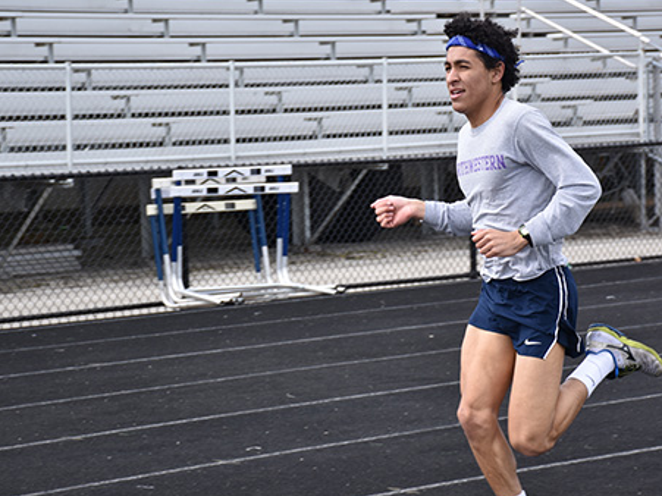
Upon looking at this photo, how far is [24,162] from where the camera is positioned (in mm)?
19453

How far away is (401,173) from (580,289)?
728 centimetres

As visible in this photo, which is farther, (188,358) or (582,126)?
(582,126)

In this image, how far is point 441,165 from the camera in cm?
2404

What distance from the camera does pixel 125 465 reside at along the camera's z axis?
8.61m

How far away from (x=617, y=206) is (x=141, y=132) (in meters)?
7.70

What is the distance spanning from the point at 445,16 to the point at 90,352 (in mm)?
15389

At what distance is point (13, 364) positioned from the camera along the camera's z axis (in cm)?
1281

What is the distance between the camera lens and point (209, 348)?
1333 cm

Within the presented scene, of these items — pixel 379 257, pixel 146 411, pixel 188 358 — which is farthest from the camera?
pixel 379 257

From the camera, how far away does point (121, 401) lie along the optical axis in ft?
35.5

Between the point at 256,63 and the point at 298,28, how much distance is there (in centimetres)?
394

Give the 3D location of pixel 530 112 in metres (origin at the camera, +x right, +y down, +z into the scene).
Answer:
(0.60, -0.40, 6.09)

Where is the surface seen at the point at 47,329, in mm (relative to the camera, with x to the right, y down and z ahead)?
(-2091, 601, 15105)

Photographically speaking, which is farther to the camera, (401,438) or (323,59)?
(323,59)

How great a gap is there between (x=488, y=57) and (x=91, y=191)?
16.5 metres

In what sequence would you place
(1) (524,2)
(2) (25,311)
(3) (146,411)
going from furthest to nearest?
(1) (524,2)
(2) (25,311)
(3) (146,411)

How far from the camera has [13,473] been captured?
8542mm

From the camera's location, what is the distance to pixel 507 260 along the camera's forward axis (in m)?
6.18

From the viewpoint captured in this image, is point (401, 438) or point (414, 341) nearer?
point (401, 438)

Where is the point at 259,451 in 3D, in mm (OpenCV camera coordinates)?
(-311, 880, 8848)

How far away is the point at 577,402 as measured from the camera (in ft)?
20.8

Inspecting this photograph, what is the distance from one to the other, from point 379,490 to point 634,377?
346 cm
